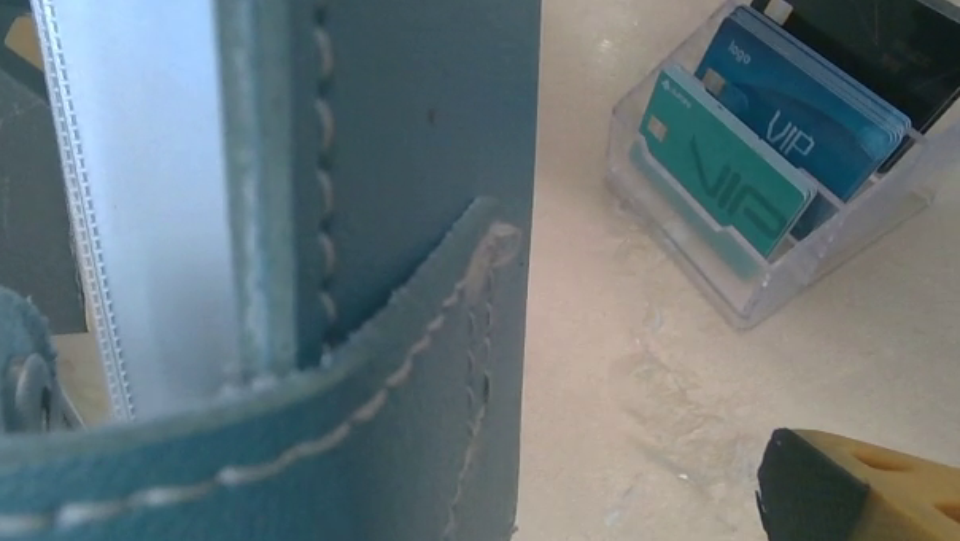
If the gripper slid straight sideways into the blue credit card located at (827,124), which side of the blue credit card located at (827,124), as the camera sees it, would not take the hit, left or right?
Right
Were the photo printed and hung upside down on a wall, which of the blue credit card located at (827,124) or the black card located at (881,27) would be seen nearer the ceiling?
The blue credit card
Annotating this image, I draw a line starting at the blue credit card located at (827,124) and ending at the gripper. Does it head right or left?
Left
